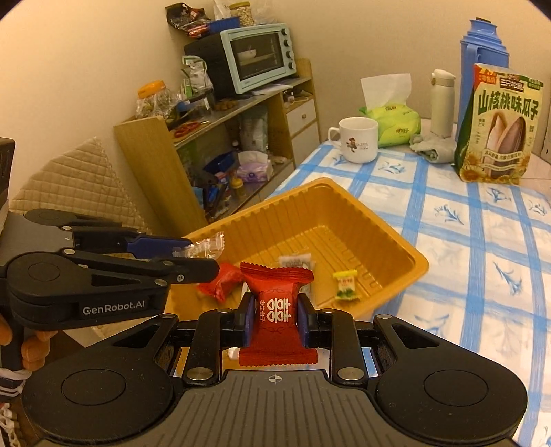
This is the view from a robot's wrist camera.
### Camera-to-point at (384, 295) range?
~8.7 inches.

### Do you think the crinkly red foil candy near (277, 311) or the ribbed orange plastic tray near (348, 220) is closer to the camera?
The crinkly red foil candy.

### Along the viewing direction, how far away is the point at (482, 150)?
~13.7 inches.

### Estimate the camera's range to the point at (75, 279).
~3.5 inches.

